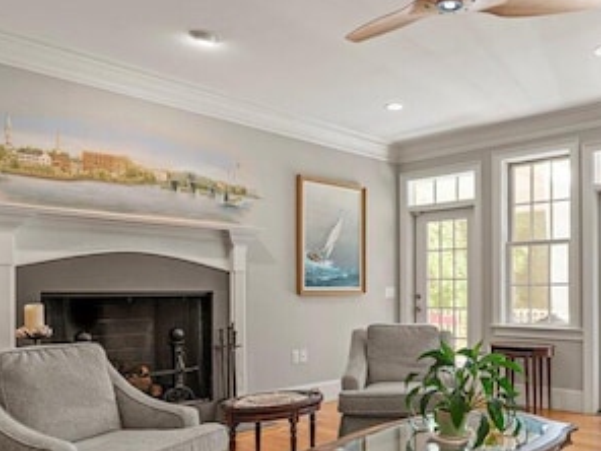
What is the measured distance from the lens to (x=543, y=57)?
393 centimetres

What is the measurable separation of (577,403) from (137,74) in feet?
14.1

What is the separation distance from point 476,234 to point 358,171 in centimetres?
135

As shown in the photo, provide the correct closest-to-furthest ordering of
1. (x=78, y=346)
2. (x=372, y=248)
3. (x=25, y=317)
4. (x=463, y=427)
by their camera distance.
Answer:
(x=463, y=427), (x=78, y=346), (x=25, y=317), (x=372, y=248)

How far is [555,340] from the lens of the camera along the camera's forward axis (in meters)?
4.94

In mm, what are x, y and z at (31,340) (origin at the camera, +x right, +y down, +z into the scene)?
(-1600, 719, 3928)

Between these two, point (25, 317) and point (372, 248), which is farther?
point (372, 248)

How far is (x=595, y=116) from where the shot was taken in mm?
4785

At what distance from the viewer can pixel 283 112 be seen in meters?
5.40

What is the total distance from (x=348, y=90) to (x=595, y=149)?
2138 mm

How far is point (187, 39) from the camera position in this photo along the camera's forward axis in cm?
400

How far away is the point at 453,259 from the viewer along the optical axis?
596 centimetres

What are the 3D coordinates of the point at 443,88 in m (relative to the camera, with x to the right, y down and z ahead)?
(1.12, -1.05, 4.60)

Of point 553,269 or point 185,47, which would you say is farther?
point 553,269

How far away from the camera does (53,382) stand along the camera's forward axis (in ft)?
8.88

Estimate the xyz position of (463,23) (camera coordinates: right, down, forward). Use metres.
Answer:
(0.97, -1.17, 3.50)

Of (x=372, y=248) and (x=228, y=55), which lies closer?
(x=228, y=55)

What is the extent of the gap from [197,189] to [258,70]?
41.9 inches

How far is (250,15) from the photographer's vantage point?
360cm

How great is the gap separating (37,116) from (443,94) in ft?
9.33

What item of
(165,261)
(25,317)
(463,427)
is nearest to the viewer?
(463,427)

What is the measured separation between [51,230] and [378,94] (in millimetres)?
2542

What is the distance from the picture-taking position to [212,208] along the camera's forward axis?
4.99 metres
